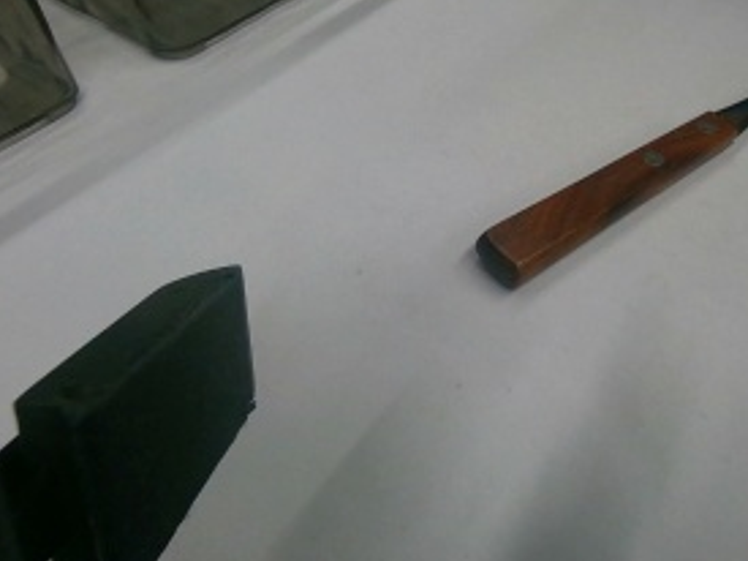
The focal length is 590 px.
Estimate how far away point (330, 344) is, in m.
0.141
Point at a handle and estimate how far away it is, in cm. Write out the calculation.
Location: (531, 241)
Edge pixels: (595, 172), (622, 213)
Apparent span = √((622 − 595)² + (213 − 172)²) = 49 px
Actual span ≈ 1.4 cm
Distance from the camera = focal length × actual span / apparent span = 590 × 1.4 / 49 = 16.9 cm
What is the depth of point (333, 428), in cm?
12.9
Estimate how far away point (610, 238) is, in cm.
16.9
